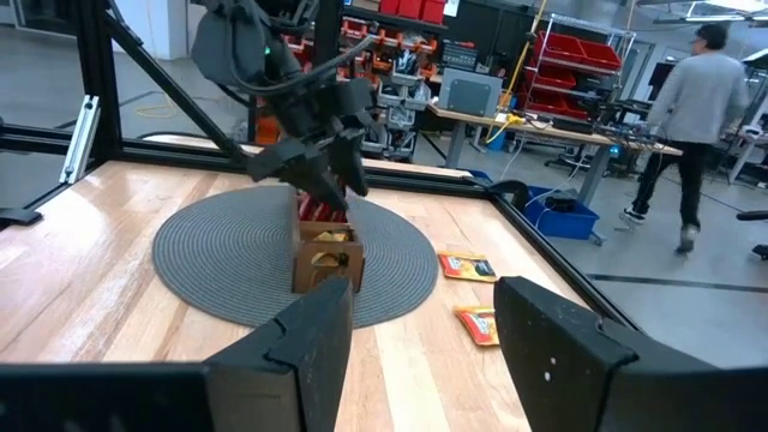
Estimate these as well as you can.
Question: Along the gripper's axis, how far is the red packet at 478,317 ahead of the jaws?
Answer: ~28 cm

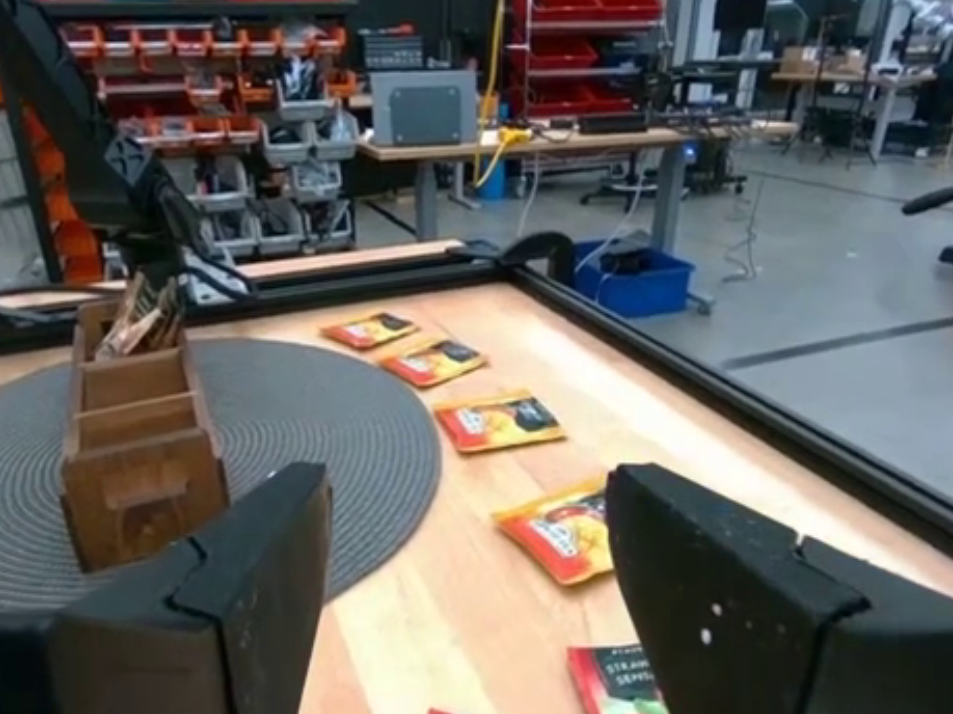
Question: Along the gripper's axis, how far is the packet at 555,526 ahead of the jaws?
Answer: ~21 cm

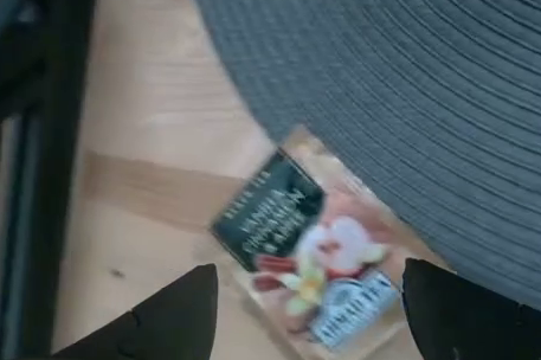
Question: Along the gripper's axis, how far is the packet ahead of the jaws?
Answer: ~4 cm

